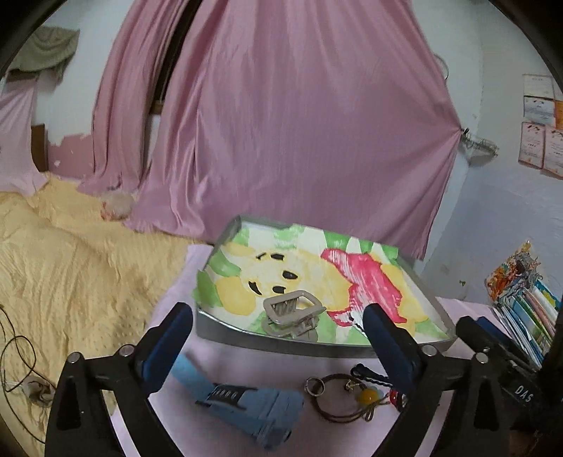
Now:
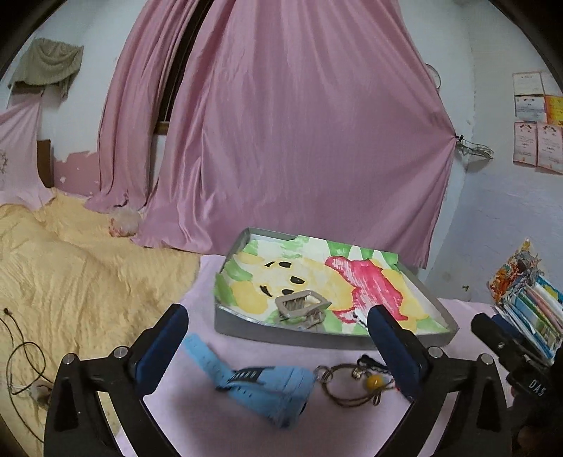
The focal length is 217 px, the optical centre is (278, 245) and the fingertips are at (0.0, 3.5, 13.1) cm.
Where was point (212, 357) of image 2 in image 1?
[191, 369]
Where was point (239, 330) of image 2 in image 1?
[223, 337]
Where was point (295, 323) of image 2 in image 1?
[285, 328]
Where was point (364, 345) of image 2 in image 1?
[360, 353]
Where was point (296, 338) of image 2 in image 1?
[285, 346]
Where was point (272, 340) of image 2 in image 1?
[260, 348]
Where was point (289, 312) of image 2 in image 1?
[278, 318]
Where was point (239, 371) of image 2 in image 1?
[219, 388]
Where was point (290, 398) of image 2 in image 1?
[273, 428]
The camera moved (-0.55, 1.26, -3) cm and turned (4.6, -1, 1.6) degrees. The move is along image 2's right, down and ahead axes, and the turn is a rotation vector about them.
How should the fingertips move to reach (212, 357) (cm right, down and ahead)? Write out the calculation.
Match in image 1: (191, 369)
Lens distortion: too large to triangulate
Depth ≈ 15.7 cm
Right of the camera ≈ -5.5 cm
Down from the camera ≈ 9.3 cm
Offset = (right, down, depth) - fingertips = (-5.5, 9.3, 15.7) - (0.0, 3.5, 13.1) = (-5.5, 5.8, 2.6) cm
Between the fingers? no
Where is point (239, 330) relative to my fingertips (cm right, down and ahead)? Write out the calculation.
Match in image 1: (223, 337)
Lens distortion: too large to triangulate
Depth ≈ 20.1 cm
Right of the camera ≈ -3.8 cm
Down from the camera ≈ 8.5 cm
Offset = (right, down, depth) - fingertips = (-3.8, 8.5, 20.1) - (0.0, 3.5, 13.1) = (-3.8, 5.0, 7.0) cm
Between the fingers? no
